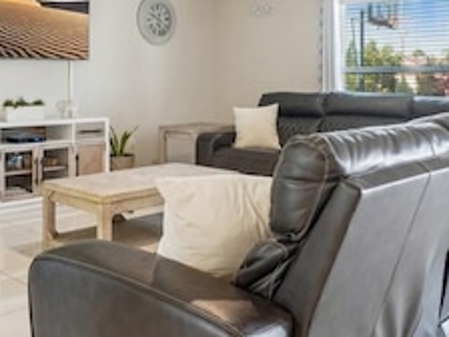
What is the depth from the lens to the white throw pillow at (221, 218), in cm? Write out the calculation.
Opposite edges: (162, 224), (269, 224)
Real size parallel to the image plane: about 30.9 cm
Apparent size = 269 - 162 = 107 px
Focal length: about 590 px
Depth = focal length * real size / apparent size = 590 * 30.9 / 107 = 170.4 cm
